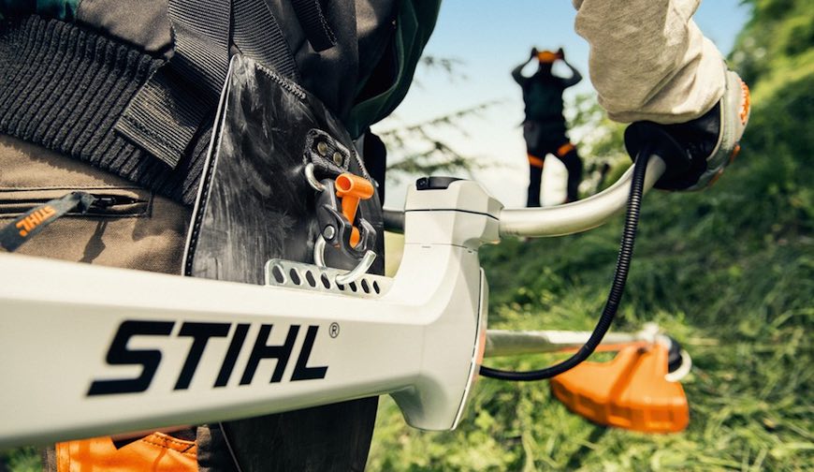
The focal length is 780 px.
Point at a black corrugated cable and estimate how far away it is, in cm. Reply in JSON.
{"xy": [611, 297], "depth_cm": 81.2}
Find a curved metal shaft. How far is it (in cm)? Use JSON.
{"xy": [561, 214], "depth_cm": 81.7}
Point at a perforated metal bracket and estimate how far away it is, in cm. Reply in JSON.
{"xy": [323, 279], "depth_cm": 63.2}
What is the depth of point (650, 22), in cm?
71.2
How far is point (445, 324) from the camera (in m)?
0.700
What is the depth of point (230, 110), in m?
0.619
